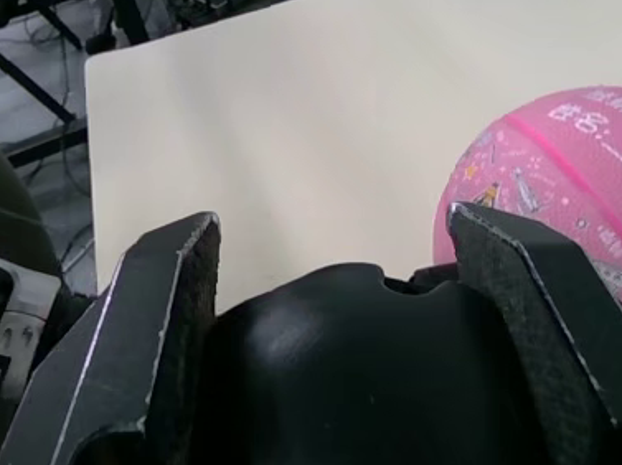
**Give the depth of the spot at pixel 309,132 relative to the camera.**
About 60.5 cm.

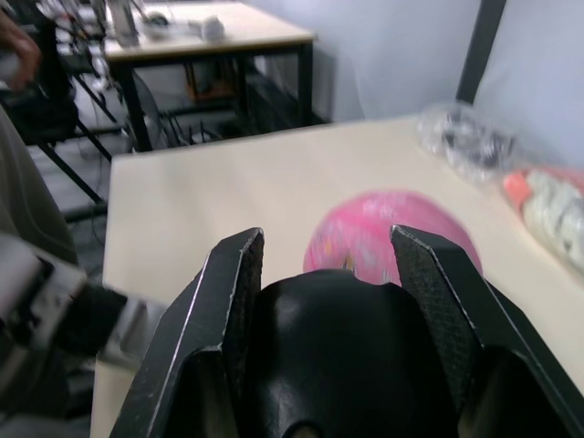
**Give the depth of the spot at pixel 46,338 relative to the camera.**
About 26.9 cm.

